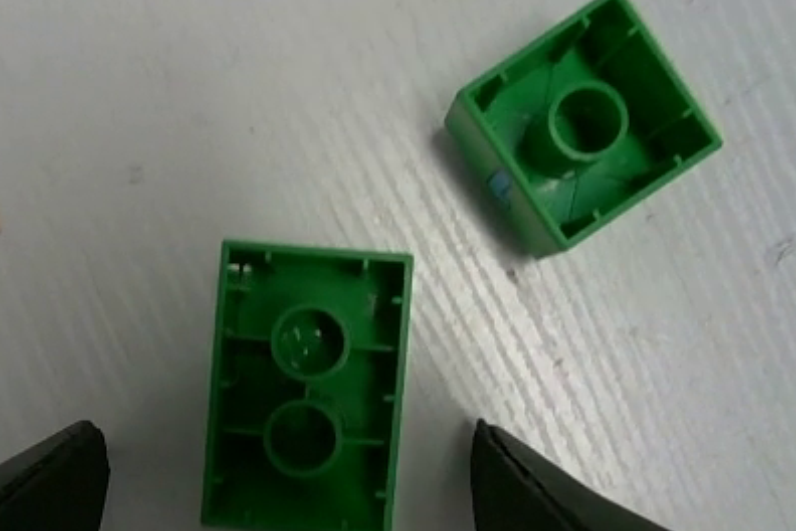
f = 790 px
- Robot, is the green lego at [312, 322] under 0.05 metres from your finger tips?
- Yes
